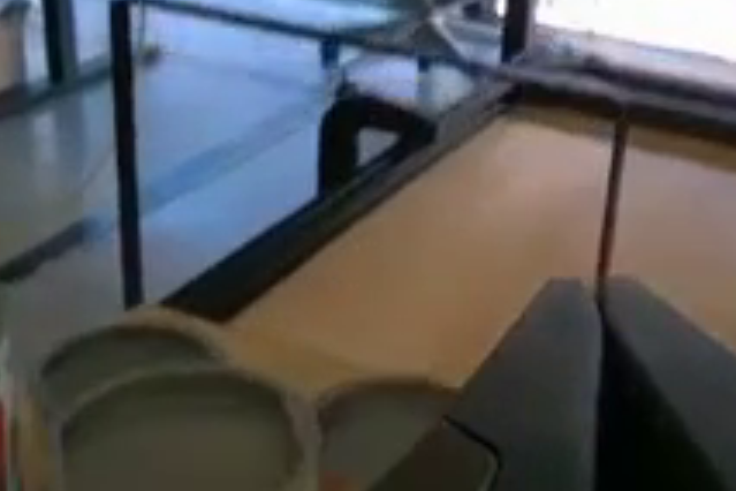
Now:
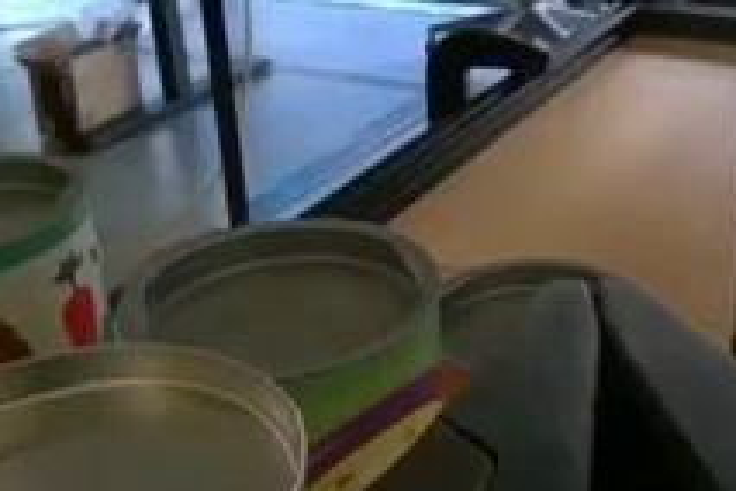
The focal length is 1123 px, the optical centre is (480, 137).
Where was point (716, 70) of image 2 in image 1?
[591, 147]
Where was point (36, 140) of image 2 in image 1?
out of view
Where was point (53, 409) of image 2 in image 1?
out of view
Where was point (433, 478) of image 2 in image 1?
on the gripper
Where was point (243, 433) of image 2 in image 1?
out of view
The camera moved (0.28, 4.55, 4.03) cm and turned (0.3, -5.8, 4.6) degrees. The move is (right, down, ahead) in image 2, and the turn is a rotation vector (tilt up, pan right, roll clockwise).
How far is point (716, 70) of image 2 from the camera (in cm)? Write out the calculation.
Same point in image 1: (591, 147)
Lens distortion: small
With the camera's turn undone = (591, 147) rotated by (-0.3, 5.8, -4.6) degrees = (708, 139)
Shift in y = 139 - 70 = 69 px
Pixels from centre = 139 - 137 = 2 px
Depth = (focal length * move down - pixels from centre * move ahead) / shift = (1123 * 4.55 - 2 * 4.03) / 69 = (5109.65 - 8.06) / 69 = 5101.59 / 69 = 73.9 cm
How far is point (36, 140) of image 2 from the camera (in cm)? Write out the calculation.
Same point in image 1: out of view, so can't triangulate
Depth ≈ 282.5 cm
